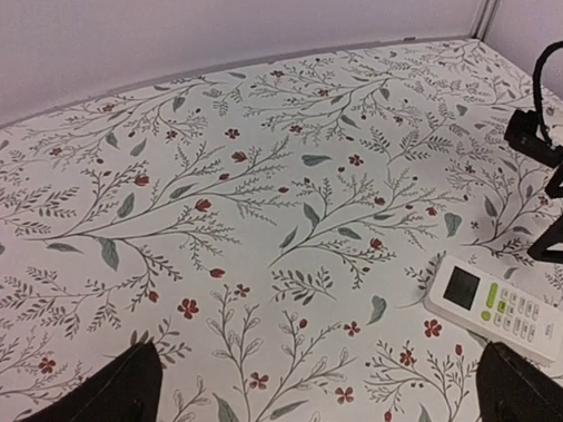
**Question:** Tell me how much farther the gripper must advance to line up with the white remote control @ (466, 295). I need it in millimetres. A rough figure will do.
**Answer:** 164 mm

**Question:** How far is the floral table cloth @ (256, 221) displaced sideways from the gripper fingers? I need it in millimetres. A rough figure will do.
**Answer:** left 58 mm

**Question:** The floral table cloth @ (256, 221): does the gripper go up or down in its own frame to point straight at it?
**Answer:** down

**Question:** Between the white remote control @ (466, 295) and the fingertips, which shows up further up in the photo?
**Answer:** the white remote control @ (466, 295)

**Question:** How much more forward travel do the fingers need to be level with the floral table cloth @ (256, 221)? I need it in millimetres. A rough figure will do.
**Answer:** 232 mm

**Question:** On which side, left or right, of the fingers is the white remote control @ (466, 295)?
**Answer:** right

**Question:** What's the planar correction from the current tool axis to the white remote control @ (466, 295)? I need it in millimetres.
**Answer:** right 125 mm; down 130 mm

